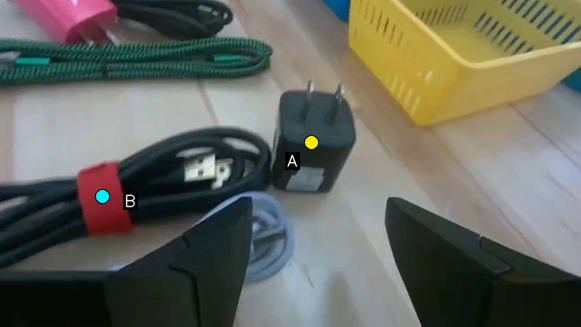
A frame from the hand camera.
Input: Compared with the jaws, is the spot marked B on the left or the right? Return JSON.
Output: {"answer": "left"}
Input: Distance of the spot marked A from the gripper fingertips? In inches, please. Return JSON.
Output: {"answer_in": 1.3}
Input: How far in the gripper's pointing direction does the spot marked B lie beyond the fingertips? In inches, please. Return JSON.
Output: {"answer_in": 0.3}
